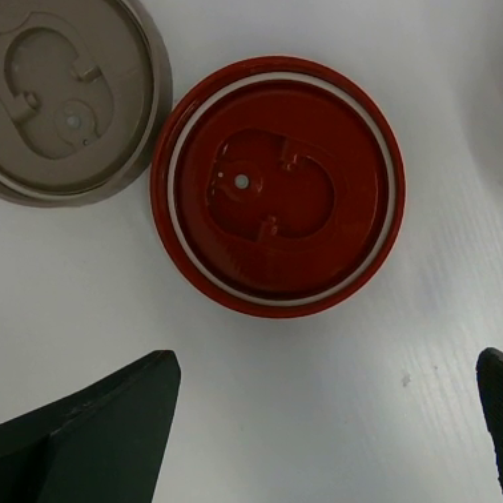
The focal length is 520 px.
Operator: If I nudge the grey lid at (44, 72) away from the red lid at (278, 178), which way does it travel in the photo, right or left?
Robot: Left
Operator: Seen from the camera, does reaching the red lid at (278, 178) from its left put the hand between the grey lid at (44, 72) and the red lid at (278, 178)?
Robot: Yes
